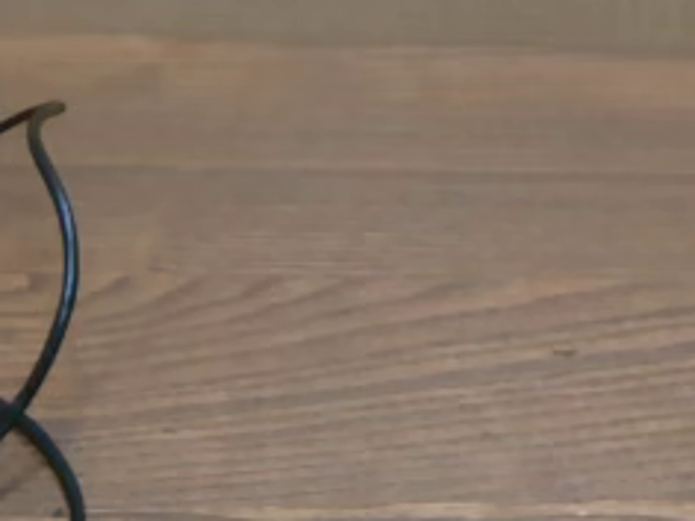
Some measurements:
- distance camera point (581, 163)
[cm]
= 50.4
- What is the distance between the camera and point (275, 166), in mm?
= 482
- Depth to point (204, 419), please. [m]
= 0.340
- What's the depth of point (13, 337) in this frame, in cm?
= 36.8
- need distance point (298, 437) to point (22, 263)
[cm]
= 15.0
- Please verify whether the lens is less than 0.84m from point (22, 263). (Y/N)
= Y
